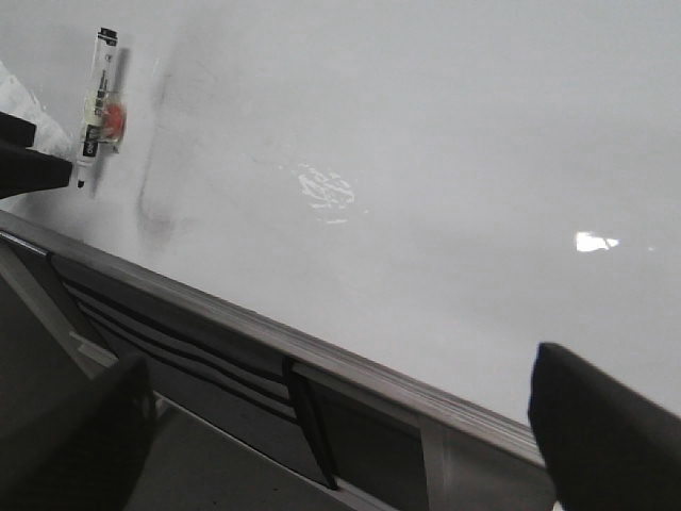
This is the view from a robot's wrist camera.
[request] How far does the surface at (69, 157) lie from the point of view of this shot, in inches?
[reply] 19.5 inches.
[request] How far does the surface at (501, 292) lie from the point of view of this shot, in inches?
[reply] 11.9 inches.
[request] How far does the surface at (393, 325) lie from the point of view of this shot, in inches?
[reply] 13.4 inches.
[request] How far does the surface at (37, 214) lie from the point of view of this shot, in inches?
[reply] 20.7 inches.
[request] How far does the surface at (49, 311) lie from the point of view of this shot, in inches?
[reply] 35.1 inches.
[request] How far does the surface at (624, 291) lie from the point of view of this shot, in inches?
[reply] 10.7 inches.
